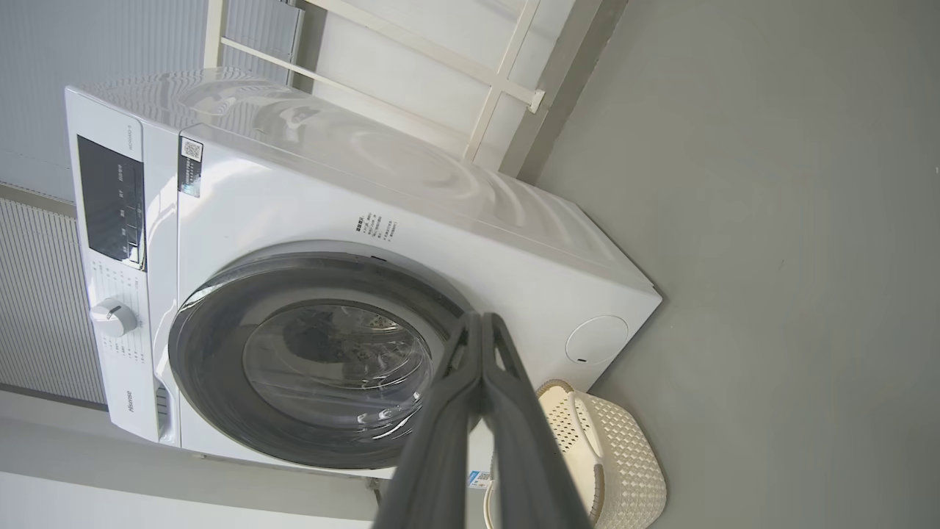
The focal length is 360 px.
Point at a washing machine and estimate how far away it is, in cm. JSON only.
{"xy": [298, 241], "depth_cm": 42.9}
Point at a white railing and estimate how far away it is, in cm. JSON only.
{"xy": [494, 78], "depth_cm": 103.3}
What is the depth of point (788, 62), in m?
0.462
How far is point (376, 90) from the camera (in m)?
1.058
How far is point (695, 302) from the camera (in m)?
0.504
